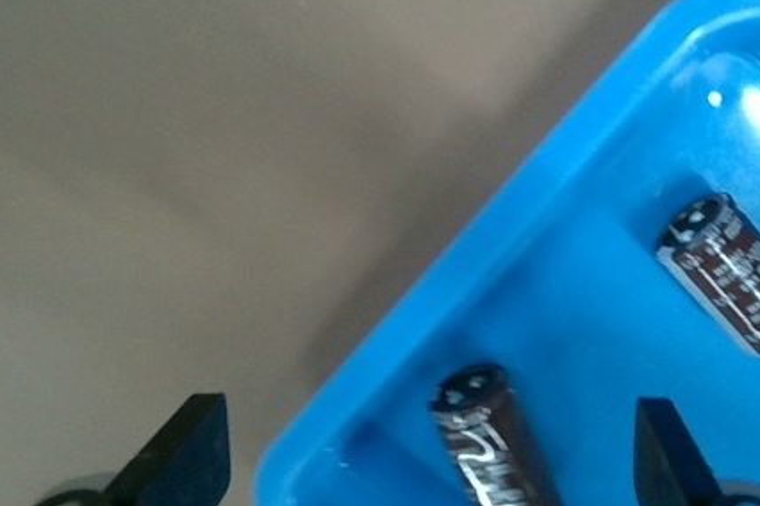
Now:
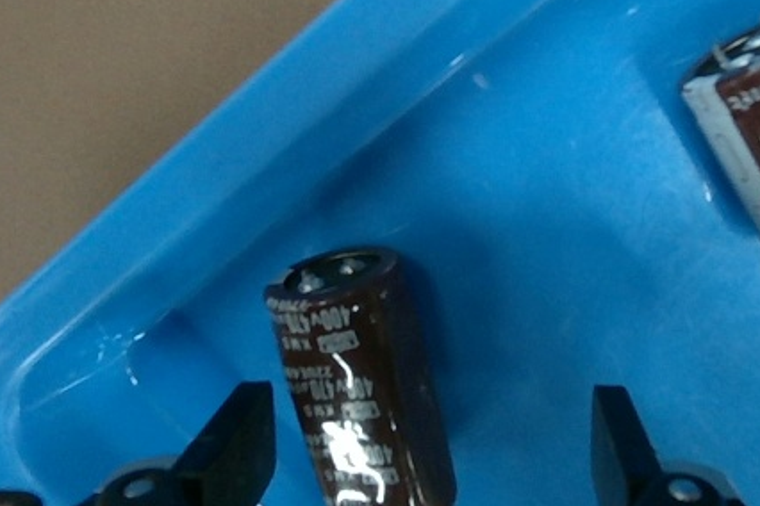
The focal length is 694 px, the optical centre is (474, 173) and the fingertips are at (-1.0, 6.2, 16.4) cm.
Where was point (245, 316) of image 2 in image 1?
[412, 418]
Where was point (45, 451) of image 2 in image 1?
out of view
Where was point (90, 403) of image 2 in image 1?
[328, 489]
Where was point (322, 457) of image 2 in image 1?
[477, 501]
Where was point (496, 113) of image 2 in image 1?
[547, 274]
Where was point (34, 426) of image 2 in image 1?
out of view
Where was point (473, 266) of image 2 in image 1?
[550, 365]
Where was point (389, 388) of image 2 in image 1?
[516, 454]
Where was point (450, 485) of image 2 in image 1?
out of view
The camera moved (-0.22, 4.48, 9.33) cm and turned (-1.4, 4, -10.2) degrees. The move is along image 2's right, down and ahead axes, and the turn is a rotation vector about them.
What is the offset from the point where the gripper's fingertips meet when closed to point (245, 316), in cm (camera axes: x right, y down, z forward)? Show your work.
Match in image 1: (412, 418)
Lens distortion: small
Corrected for the turn = (412, 418) rotated by (1.4, -4, 10.2) degrees = (323, 383)
Parallax in x = 323 - 245 = 78 px
Pixels from centre = 323 - 474 = -151 px
Depth = (focal length * move right - pixels from centre * move ahead) / parallax = (694 * (-0.22) - (-151) * 9.33) / 78 = (-152.68 - (-1408.83)) / 78 = 1256.15 / 78 = 16.1 cm
Right of the camera = (x - centre x) * depth / focal length = (245 - 474) * 16.1 / 694 = -5.3 cm
Down from the camera = (y - centre y) * depth / focal length = (316 - 173) * 16.1 / 694 = 3.3 cm
From the fingertips = (right, down, depth) - fingertips = (-5.3, 3.3, 16.1) - (-1.0, 6.2, 16.4) = (-4.3, -2.9, -0.3) cm
Would the fingertips close on that exact spot? no
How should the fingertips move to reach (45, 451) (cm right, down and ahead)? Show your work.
Match in image 1: out of view, so can't triangulate
Depth by eye ~ 15.2 cm
Right of the camera ~ -9.5 cm
Down from the camera ~ 6.2 cm
From the fingertips = (right, down, depth) - fingertips = (-9.5, 6.2, 15.2) - (-1.0, 6.2, 16.4) = (-8.5, 0.0, -1.2) cm
Would the fingertips close on that exact spot? no
